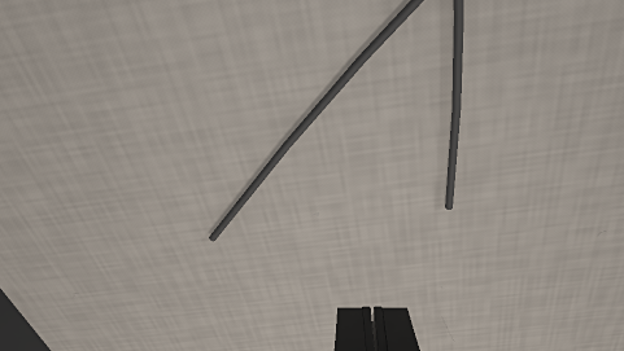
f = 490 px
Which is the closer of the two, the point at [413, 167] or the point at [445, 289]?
the point at [413, 167]
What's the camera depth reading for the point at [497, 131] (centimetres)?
~18.5 cm
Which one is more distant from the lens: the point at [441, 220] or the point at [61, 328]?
the point at [61, 328]
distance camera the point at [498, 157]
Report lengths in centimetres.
~19.2 cm
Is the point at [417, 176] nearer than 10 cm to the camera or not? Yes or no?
no
